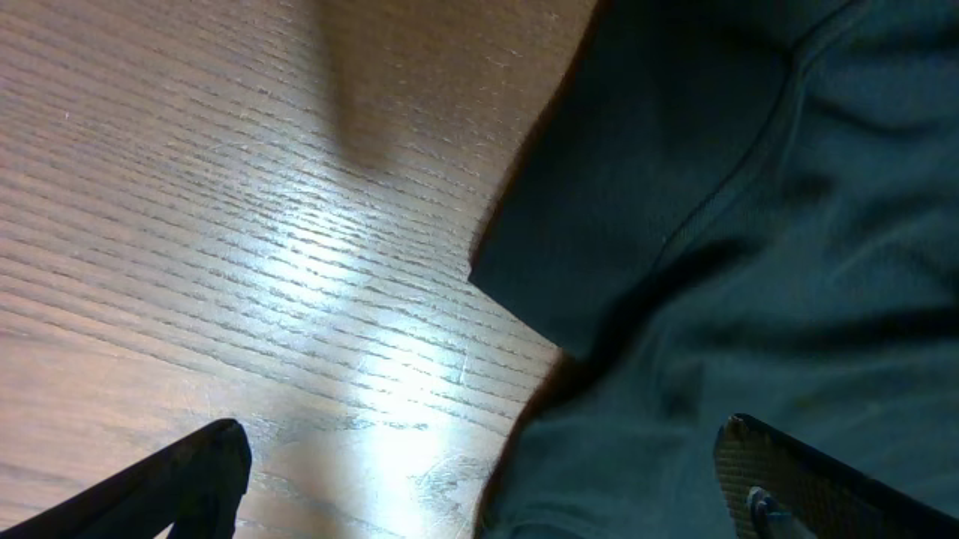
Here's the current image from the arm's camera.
how far left or right do the fingers have to go to be in line with the garment located at (x=721, y=249)
Tell me briefly. Close to 3.6 inches to the right.
Give the along-axis distance from the fingertip plane to the garment located at (x=721, y=249). Tell me briefly. 4.0 inches more.
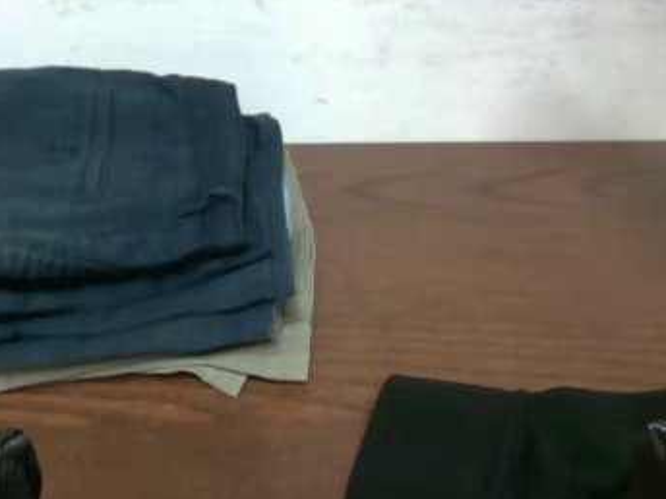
how far left or right do the fingers have to go to be in line with the dark cloth located at (x=43, y=227)
Tell me briefly. Close to 6.1 inches to the left.
Give the along-axis distance from the fingertip plane to the dark cloth located at (x=43, y=227). Tell me briefly. 8.9 inches more.
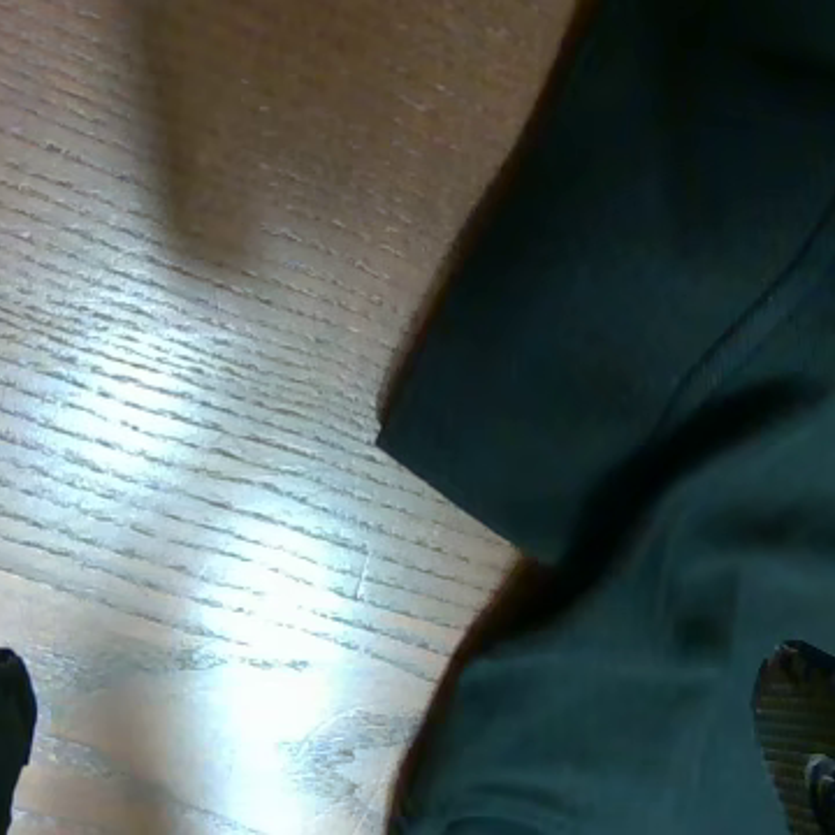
how far left or right do the fingers have to go to be in line with the garment located at (x=794, y=346)
Tell me briefly. Close to 3.9 inches to the right.
Give the along-axis distance from the fingertip plane to the garment located at (x=794, y=346). Tell me briefly. 4.0 inches more.
